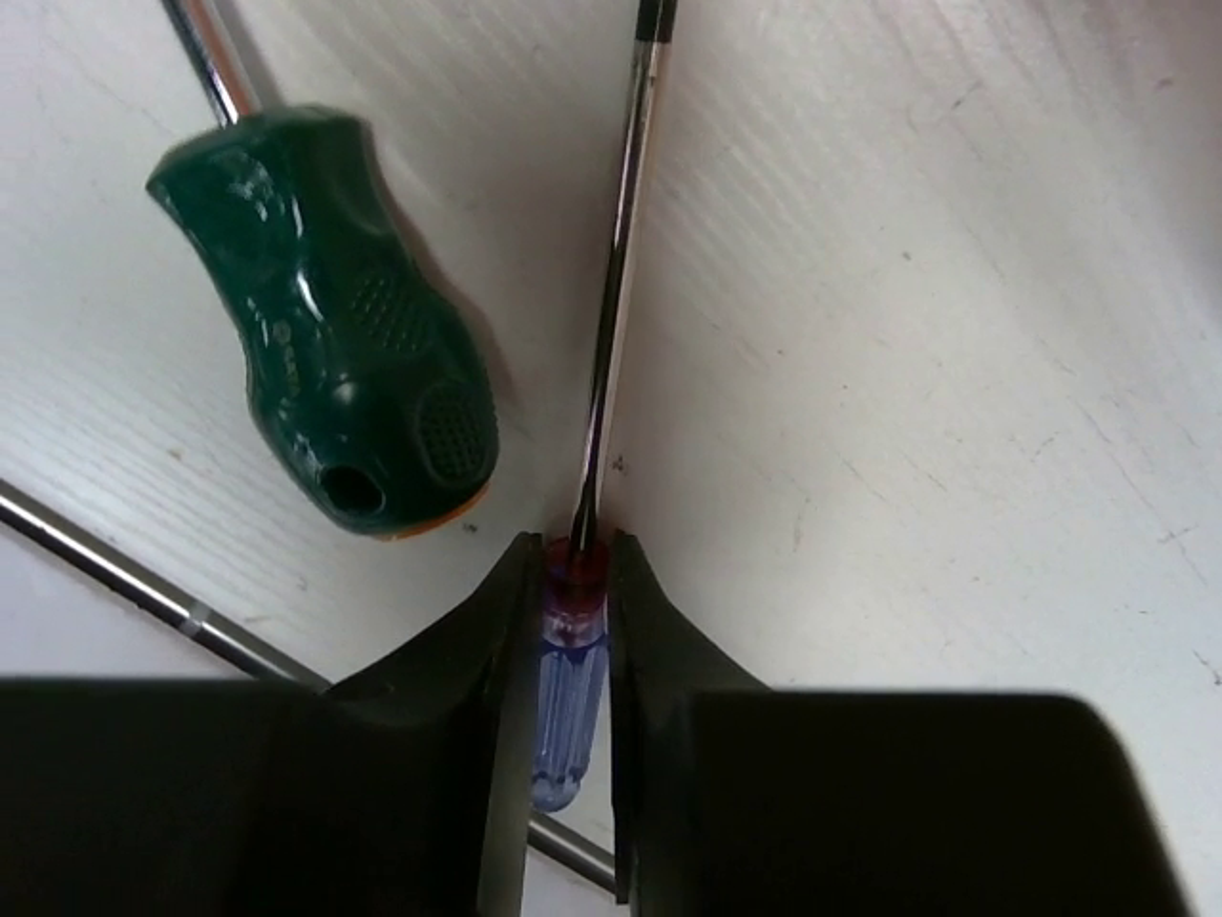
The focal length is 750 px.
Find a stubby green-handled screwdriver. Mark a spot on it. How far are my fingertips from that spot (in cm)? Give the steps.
Where the fingertips would meet: pixel (579, 553), depth ≈ 14.9 cm
Stubby green-handled screwdriver: pixel (367, 377), depth ≈ 10.0 cm
Ahead = object depth - fingertip depth = 10.0 - 14.9 = -4.9 cm
Right of the fingertips ≈ -2.6 cm
Down from the fingertips ≈ -2.9 cm
Distance = √(ahead² + right² + down²) = √((-4.9)² + (-2.6)² + (-2.9)²) = 6.3 cm
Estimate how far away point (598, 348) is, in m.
0.124
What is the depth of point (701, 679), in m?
0.080
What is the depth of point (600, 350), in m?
0.125
